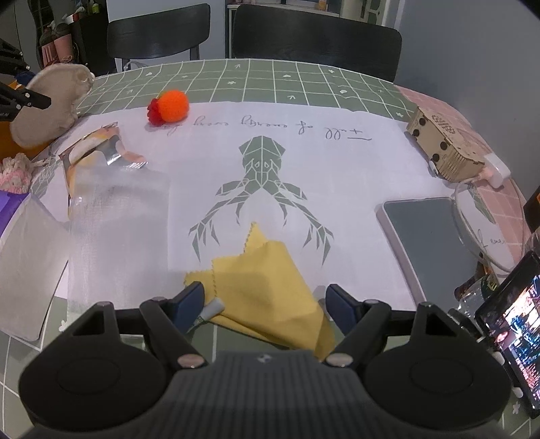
<question>please estimate depth for the raw plywood box at 446,145</question>
<answer>23 centimeters from the camera.</answer>
<question>Looking at this photo, what's the depth of the cloth at 267,287?</question>
<answer>Looks like 15 centimeters.</answer>
<question>How far is the point at 452,269 from where the picture was taken?</question>
<answer>Around 17 centimeters.</answer>
<question>Which object lies further away from the lens, the point at 138,37 or the point at 334,197?</question>
<answer>The point at 138,37 is the farther one.</answer>
<question>Depth estimate for the point at 430,266, please.</question>
<answer>Depth: 17 centimeters.</answer>
<question>The point at 359,187 and the point at 100,48: which of them is farther from the lens?</question>
<answer>The point at 100,48, I'd say.</answer>
<question>Find the distance between the point at 86,62 and the camera.</question>
<answer>180 centimeters, roughly.</answer>
<question>distance the raw plywood box at 446,145 and the cloth at 267,287</question>
<answer>roughly 26 centimeters</answer>
